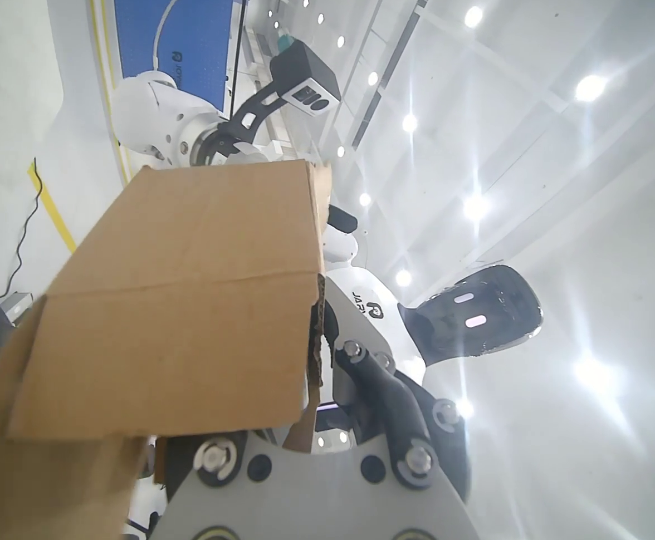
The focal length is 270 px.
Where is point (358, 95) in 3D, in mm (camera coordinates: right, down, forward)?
(652, -3678, 5654)

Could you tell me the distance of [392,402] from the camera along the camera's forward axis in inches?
2.84

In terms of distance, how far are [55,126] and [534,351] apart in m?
5.593

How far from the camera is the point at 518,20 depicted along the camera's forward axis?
3.645 metres

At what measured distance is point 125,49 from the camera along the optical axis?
2.190 metres

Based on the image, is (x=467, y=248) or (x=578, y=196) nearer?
(x=578, y=196)

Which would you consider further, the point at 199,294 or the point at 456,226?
the point at 456,226

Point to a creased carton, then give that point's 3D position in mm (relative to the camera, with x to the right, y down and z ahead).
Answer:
(190, 294), at (-34, 6, 63)

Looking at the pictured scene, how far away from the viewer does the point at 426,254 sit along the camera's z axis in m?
5.028

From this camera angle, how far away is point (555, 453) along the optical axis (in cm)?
336.8

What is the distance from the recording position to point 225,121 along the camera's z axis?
0.258 meters

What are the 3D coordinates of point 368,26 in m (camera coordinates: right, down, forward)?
(0.791, -4.680, 5.053)

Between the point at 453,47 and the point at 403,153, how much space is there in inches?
69.83

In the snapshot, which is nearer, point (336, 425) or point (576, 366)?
point (336, 425)

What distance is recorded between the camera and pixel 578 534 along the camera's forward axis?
9.382 feet

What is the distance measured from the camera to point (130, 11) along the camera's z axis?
6.526ft

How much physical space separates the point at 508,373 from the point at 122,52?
6.031 m

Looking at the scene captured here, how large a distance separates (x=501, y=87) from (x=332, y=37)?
383.6cm
